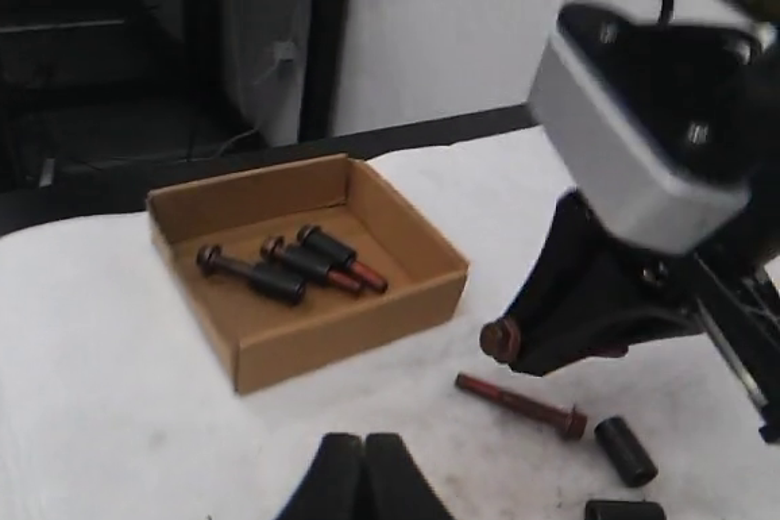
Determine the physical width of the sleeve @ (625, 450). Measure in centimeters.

That'd be about 1.8 cm.

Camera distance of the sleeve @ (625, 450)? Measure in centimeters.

35.0 cm or so.

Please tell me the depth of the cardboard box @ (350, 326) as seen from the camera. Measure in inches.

I'd say 14.8 in.

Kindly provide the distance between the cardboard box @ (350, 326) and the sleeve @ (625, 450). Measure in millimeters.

159 mm

